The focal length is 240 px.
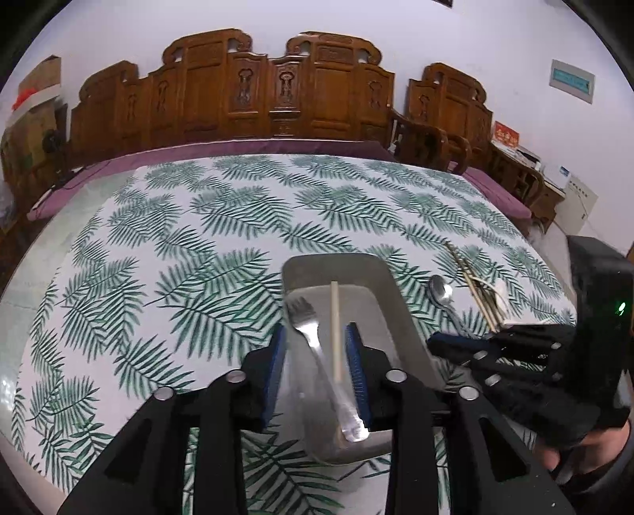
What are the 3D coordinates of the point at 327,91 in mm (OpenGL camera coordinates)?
(56, 951, -1052)

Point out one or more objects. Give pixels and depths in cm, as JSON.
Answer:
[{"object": "grey tray", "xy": [380, 285], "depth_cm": 28.8}, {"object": "spoon", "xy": [440, 291], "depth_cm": 30.3}, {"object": "tablecloth", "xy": [178, 238], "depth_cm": 35.0}, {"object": "fork", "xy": [313, 341], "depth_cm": 24.8}]

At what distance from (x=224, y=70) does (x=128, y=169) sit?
2.325 feet

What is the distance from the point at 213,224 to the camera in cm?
38.3

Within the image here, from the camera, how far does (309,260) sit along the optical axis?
272 mm

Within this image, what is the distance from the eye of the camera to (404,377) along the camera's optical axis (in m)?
0.078

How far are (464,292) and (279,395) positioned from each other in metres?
0.304

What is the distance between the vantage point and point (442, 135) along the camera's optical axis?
2.392ft

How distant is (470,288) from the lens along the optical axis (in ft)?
1.103

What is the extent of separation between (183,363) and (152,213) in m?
0.331

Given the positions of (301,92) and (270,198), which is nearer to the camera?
(270,198)

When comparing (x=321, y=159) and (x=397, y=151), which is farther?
(x=397, y=151)

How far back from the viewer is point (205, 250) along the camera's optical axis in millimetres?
337

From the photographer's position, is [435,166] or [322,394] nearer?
[322,394]

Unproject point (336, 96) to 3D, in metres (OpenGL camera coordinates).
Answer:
(0.105, 0.933, -1.069)

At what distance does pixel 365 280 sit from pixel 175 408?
0.875 feet

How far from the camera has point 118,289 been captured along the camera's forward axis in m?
0.265

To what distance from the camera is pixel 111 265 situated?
11.51 inches
